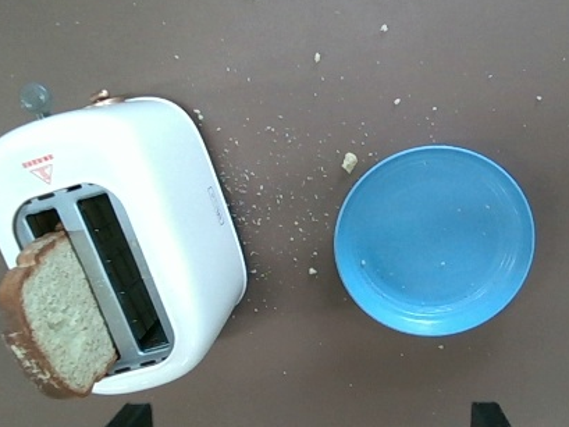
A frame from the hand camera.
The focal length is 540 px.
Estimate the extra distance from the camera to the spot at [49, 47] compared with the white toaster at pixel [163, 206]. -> 13.1 cm
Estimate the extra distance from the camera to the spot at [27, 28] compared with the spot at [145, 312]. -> 10.2 cm
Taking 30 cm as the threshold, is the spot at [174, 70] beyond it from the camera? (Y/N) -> Y
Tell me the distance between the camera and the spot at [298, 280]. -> 57.3 cm
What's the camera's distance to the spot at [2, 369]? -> 64.8 cm
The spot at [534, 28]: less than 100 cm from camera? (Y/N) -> Y
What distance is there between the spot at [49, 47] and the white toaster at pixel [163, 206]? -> 24.4 cm
